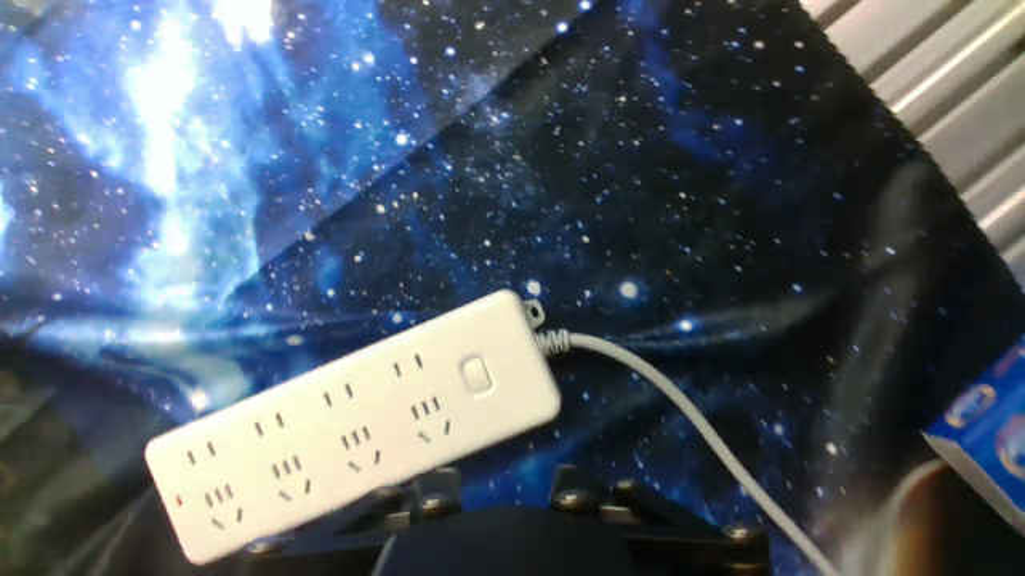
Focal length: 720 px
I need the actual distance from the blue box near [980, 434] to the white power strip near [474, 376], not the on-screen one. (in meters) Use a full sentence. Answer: The segment joining the blue box near [980, 434] and the white power strip near [474, 376] has a length of 0.253 m.
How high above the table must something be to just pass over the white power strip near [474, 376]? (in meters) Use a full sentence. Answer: The top of the white power strip near [474, 376] is 0.027 m above the table.
